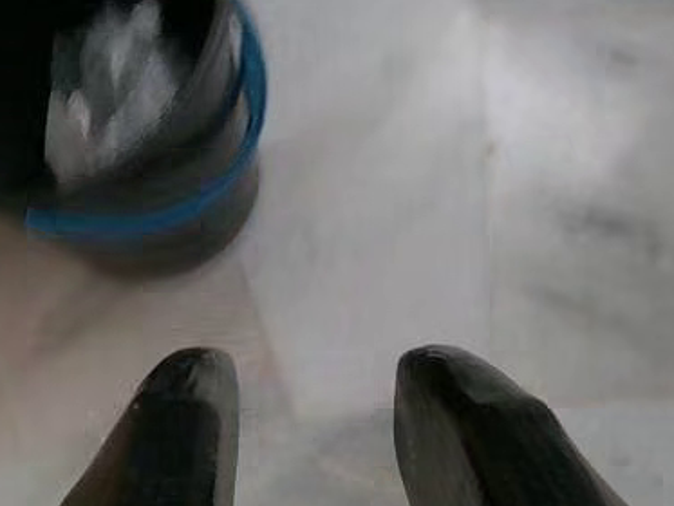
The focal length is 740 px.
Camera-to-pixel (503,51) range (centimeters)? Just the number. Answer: 76.6
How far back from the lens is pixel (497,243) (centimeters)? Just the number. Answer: 69.9
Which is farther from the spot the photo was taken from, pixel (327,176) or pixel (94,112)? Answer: pixel (327,176)
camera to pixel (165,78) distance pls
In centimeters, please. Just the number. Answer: 60.8
